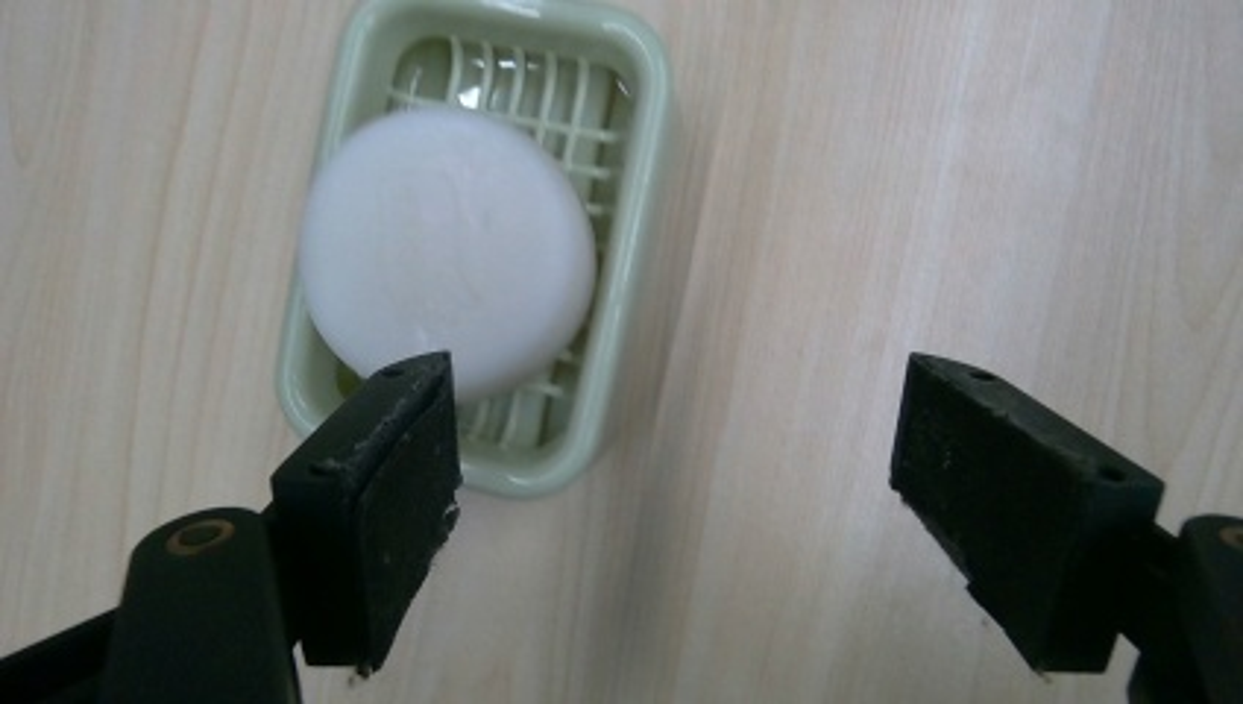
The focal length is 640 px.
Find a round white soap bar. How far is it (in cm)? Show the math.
Pixel: (447, 253)
Edge pixels: (305, 213), (591, 289)
Apparent span = sqrt((591 - 305)^2 + (289 - 213)^2) = 296 px
True span: about 6.5 cm
Depth = focal length * true span / apparent span = 640 * 6.5 / 296 = 14.1 cm
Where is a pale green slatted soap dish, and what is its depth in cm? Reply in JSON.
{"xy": [555, 66], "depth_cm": 16.7}
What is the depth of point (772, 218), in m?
0.180
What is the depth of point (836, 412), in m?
0.179
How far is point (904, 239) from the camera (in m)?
0.177
